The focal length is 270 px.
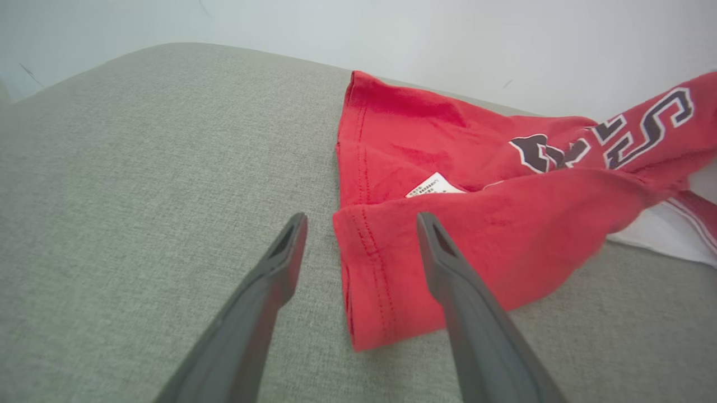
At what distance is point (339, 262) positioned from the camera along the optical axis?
15.3cm

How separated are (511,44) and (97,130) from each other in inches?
24.18

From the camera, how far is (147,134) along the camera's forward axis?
199 millimetres

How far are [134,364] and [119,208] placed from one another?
9.3 centimetres

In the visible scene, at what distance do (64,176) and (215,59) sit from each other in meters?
0.23

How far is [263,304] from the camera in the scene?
0.07 metres

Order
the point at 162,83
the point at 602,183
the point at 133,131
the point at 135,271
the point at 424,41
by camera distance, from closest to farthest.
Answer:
the point at 135,271, the point at 602,183, the point at 133,131, the point at 162,83, the point at 424,41

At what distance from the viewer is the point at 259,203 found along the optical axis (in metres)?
0.17

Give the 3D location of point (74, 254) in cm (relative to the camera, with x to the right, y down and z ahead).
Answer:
(-15.1, 2.2, 13.5)

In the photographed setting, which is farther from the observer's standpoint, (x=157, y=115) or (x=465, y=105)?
(x=465, y=105)

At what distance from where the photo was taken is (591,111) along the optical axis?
1.787 ft

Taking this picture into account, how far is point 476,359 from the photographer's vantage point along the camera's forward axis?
0.06 m

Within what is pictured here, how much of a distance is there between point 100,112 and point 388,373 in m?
0.29

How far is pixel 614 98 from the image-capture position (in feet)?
1.72

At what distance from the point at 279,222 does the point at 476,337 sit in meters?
0.13

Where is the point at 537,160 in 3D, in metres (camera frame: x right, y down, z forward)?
(0.131, -0.040, 0.196)

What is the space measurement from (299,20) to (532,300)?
0.56 metres

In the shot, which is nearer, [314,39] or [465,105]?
[465,105]

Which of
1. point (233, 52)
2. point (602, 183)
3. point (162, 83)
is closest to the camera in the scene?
point (602, 183)

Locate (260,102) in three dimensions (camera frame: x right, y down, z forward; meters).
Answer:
(-0.094, -0.107, 0.254)

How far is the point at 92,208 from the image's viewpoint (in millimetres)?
153

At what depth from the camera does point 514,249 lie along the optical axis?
146mm
